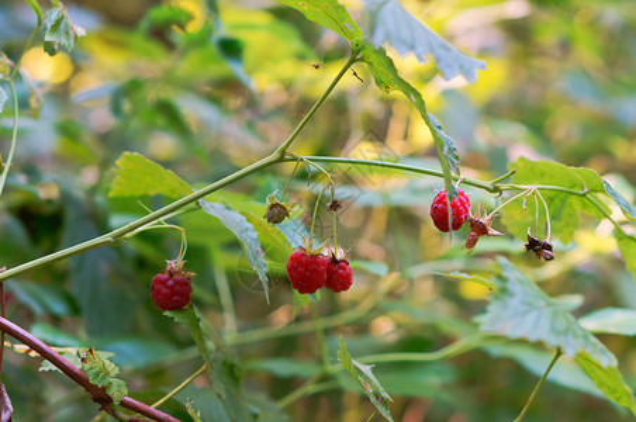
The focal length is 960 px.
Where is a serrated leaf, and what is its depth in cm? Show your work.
Location: (414, 96)
Opposite edges: (367, 44), (456, 196)
Size in pixels = sqrt((456 - 367)^2 + (196 - 44)^2) = 176 px
Physical size: about 5.7 cm
Distance = focal length * physical size / size in pixels = 960 * 5.7 / 176 = 31.1 cm
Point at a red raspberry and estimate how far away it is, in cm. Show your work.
Location: (307, 272)
Opposite edges: (291, 253), (320, 287)
Size in pixels = sqrt((320 - 291)^2 + (287 - 253)^2) = 45 px
Physical size: about 1.5 cm
Distance = focal length * physical size / size in pixels = 960 * 1.5 / 45 = 32.0 cm
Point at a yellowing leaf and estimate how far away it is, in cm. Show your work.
Location: (145, 179)
Opposite edges: (116, 172), (192, 189)
Size in pixels = sqrt((192 - 116)^2 + (189 - 172)^2) = 78 px
Physical size: about 2.9 cm
Distance = focal length * physical size / size in pixels = 960 * 2.9 / 78 = 35.7 cm
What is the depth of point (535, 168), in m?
0.36
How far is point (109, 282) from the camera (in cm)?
49.0
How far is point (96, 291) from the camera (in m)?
0.49
